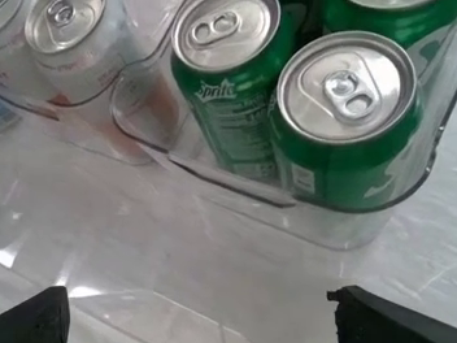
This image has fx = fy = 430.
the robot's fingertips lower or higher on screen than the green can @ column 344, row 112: lower
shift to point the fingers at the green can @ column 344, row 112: right 2.5 inches, up 1.6 inches
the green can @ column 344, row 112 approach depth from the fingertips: 3.4 inches
